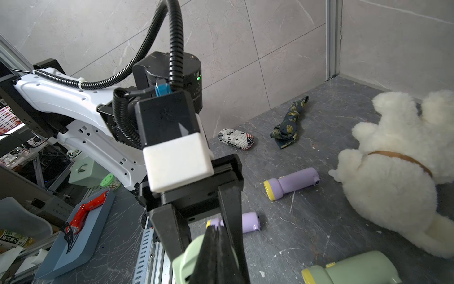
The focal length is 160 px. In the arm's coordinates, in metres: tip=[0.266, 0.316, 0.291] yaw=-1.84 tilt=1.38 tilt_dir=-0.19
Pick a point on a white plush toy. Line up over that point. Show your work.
White plush toy: pixel (390, 174)
Going straight down, the gripper lands: below the image
Offset right in the image ≈ 0.209 m
Offset up in the image ≈ 0.120 m
Image right, in the arm's axes = (cos(yaw), sin(yaw)) = (cos(-1.84), sin(-1.84)) = (-0.266, -0.964)
Image up, in the arm's axes = (-sin(yaw), cos(yaw)) = (0.964, -0.266)
Move = offset right · image right + offset up · image up = 0.209 · (-0.266, -0.964) + 0.120 · (0.964, -0.266) = (0.060, -0.233) m
Goal = tip + move = (0.266, 0.316) + (0.060, -0.233) = (0.326, 0.083) m
Length of the move = √(0.060² + (-0.233)²) = 0.241 m
Already lined up (within 0.02 m)? 0.241 ≥ 0.02, so no
